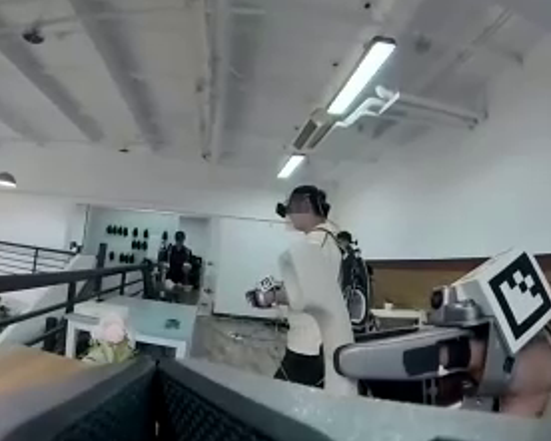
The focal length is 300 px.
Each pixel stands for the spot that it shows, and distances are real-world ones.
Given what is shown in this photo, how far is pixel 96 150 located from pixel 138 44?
339.5 centimetres

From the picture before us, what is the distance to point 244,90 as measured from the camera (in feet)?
12.983

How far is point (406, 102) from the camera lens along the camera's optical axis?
2921mm

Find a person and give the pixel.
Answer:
(320,290)

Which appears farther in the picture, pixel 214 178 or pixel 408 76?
pixel 214 178

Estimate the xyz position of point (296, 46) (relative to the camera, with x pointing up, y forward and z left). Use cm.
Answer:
(181.1, 307.2, -32.2)

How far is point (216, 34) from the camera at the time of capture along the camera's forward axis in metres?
2.716

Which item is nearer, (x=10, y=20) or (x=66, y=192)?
(x=10, y=20)

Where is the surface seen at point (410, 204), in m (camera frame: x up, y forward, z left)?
(0.207, 4.374, -1.865)

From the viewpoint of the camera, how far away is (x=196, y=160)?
6208 millimetres

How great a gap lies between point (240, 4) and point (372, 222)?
387.0cm

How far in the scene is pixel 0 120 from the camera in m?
3.891

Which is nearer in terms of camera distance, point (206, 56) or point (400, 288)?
point (206, 56)

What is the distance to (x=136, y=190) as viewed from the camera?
18.578 feet

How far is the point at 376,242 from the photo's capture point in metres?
5.133

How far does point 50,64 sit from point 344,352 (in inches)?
195.08

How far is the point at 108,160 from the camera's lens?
5.565 metres

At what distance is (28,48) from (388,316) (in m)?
5.818
